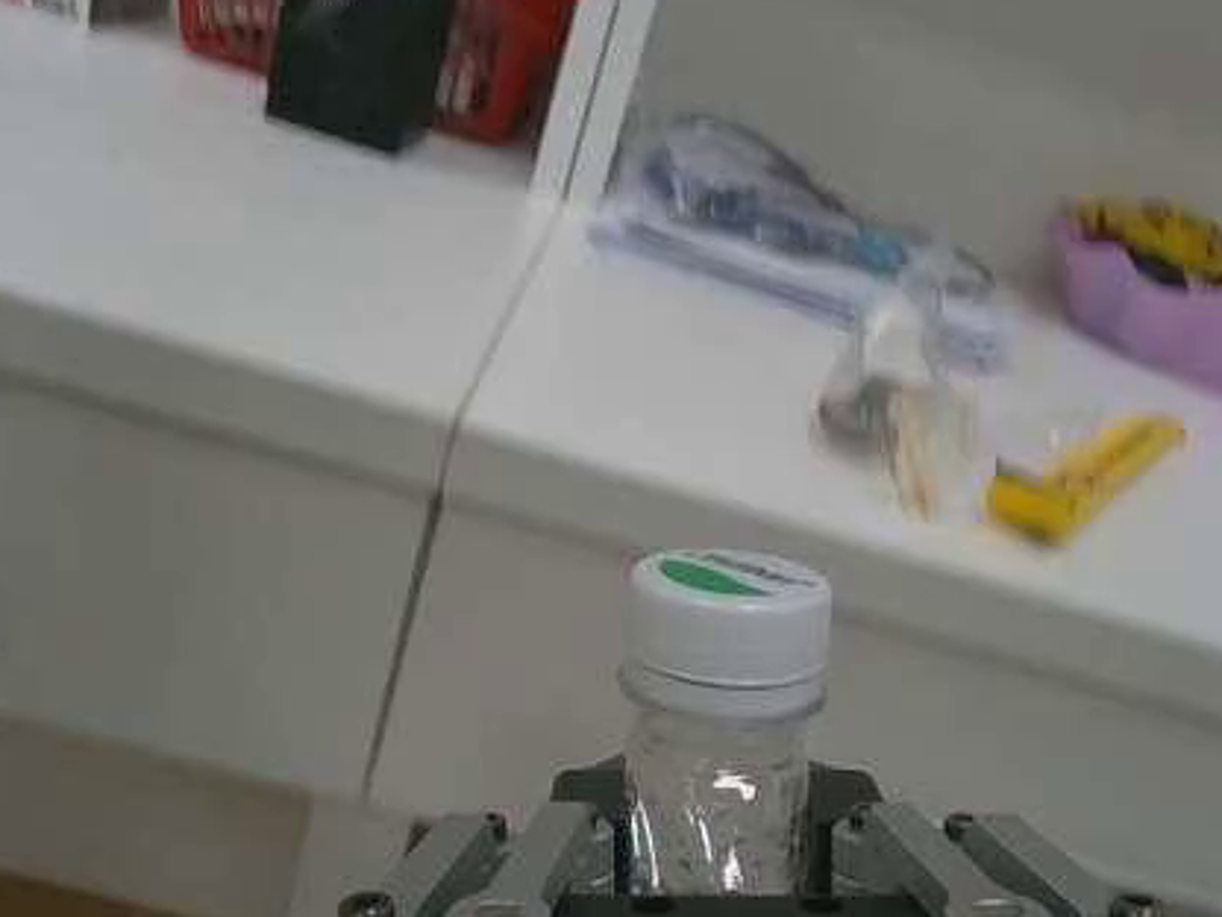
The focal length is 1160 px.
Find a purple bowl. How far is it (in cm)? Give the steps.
Position in the image: (1199, 330)
Edges: (1169, 372), (1205, 282)
Apparent size = √((1205 - 1169)² + (372 - 282)²) = 97 px
Real size ≈ 5.6 cm
Distance = focal length · real size / apparent size = 1160 · 5.6 / 97 = 67.0 cm
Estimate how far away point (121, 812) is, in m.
1.05
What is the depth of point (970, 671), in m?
0.35
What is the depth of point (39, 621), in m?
0.34
